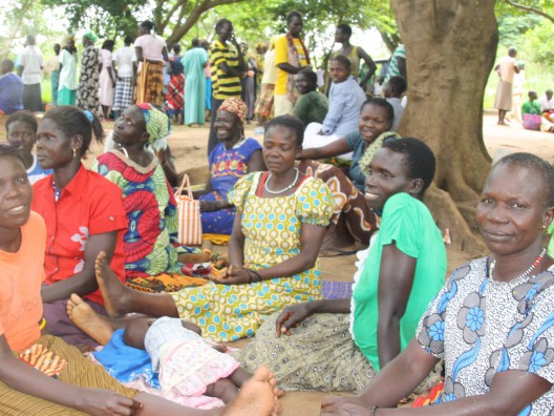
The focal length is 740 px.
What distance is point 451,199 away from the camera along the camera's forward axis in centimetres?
631

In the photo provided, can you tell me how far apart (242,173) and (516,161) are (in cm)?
393

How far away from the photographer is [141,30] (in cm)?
1254

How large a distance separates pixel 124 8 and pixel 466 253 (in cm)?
1092

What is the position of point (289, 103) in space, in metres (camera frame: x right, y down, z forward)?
(0.15, -1.31, 9.27)

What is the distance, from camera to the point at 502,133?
15927mm

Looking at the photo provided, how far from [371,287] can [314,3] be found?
13169 mm

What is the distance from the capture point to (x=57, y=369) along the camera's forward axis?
264 cm

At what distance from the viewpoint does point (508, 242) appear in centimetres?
201

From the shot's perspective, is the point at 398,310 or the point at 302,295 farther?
the point at 302,295

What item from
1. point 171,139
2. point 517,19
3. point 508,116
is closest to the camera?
point 171,139

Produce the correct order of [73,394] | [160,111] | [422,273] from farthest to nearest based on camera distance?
1. [160,111]
2. [422,273]
3. [73,394]

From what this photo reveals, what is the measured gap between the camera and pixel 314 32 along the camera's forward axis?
51.9 ft

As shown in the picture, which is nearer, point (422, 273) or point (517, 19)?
point (422, 273)

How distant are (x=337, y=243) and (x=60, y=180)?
2763mm

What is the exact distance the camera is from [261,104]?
11.3 meters

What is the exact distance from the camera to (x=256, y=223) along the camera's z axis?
3.81 meters

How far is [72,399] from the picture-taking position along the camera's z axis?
2.36 meters

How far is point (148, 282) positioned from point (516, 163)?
8.98 feet

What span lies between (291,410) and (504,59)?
17.4m

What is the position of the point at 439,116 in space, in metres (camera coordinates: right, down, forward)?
(1.38, -0.78, 6.38)

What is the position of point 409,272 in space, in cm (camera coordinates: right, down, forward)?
(49, 24, 276)

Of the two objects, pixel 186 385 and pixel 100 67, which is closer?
pixel 186 385
